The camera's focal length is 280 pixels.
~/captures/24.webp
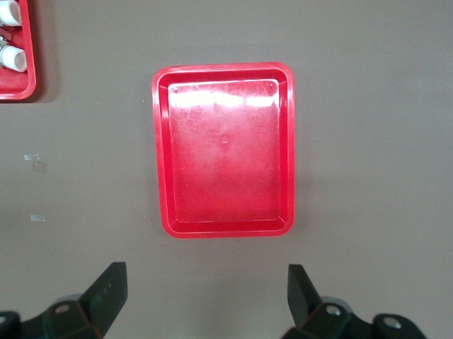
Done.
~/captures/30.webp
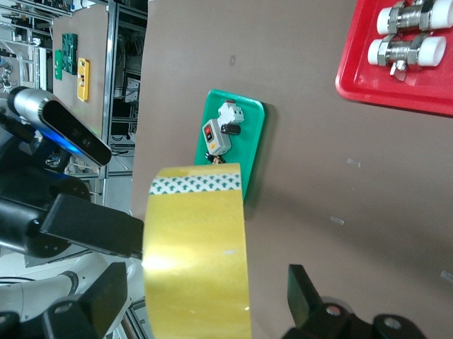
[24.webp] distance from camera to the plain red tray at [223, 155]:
0.554 m
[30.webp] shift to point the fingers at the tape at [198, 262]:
0.002 m left, 0.028 m up
